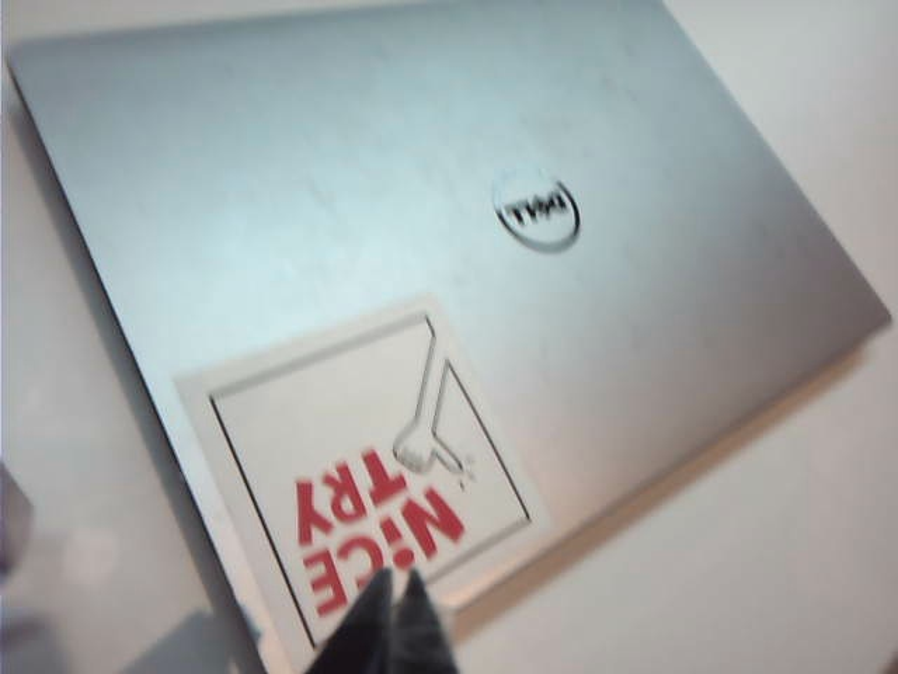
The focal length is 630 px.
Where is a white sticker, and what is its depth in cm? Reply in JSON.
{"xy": [354, 450], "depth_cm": 19.7}
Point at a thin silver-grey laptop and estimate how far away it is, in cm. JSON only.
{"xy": [446, 266], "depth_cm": 23.7}
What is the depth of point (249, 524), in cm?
17.8
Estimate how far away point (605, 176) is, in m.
0.288
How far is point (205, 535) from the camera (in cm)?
19.2
